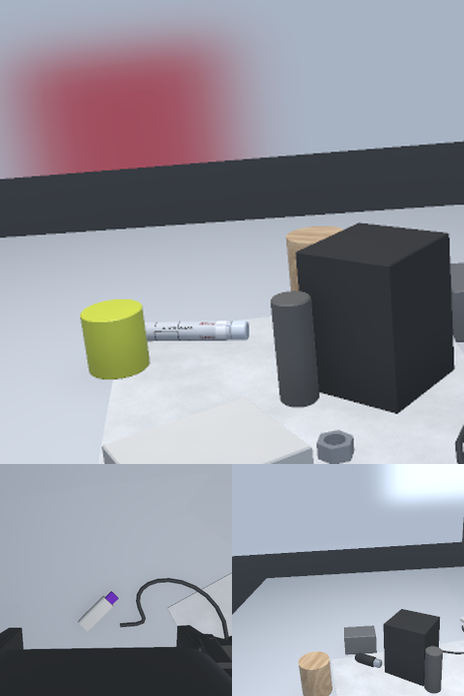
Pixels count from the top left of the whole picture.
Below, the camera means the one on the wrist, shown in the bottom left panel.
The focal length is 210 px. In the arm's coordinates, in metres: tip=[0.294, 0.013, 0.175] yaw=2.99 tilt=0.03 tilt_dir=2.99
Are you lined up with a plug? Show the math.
Plug: at (98, 611)
Where the gripper would land: (99, 604)
Offset right in the picture ≈ -0.001 m
Offset up in the picture ≈ -0.007 m
Picture right, in the arm's axes = (cos(yaw), sin(yaw)) = (cos(2.99), sin(2.99)) = (-0.989, 0.151)
Picture up, in the arm's axes = (-sin(yaw), cos(yaw)) = (-0.151, -0.989)
Move = offset right · picture right + offset up · picture up = -0.001 · (-0.989, 0.151) + (-0.007) · (-0.151, -0.989) = (0.002, 0.007) m
New position = tip + move = (0.294, 0.013) + (0.002, 0.007) = (0.296, 0.020) m
Distance to move = √(0.002² + 0.007²) = 0.007 m
Lined up (within 0.02 m)? 0.007 < 0.02, so yes
